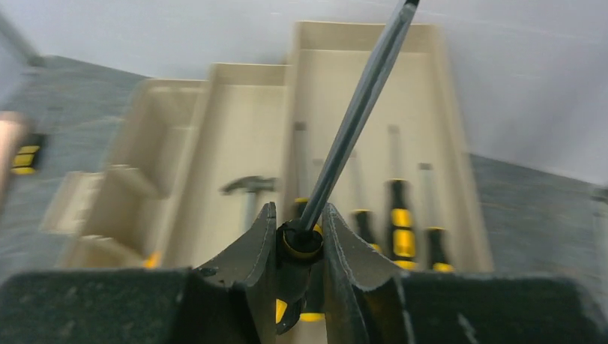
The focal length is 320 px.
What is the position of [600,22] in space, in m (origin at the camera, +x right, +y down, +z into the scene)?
(0.316, -0.160, 0.342)

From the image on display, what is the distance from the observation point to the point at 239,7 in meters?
0.467

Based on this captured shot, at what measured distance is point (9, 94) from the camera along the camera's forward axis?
659 mm

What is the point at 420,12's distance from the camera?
0.394 metres

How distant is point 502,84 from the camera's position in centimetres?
44.0

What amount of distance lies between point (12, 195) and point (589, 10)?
0.846 metres

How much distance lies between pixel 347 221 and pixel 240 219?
0.137 meters

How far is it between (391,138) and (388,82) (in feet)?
0.276

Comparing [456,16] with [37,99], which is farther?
[37,99]

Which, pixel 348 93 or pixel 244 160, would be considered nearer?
pixel 348 93

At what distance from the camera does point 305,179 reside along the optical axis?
0.323 m

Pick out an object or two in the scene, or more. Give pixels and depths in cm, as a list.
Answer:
- orange-and-black screwdriver (356,112): 10.6 cm

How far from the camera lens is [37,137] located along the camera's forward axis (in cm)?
58.5

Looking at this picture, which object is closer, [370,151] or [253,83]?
[370,151]

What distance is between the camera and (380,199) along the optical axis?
1.019 feet

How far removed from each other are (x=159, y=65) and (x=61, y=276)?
691 millimetres

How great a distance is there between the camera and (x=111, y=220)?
443mm

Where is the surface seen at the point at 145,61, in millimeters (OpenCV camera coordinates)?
(-313, -219, 640)
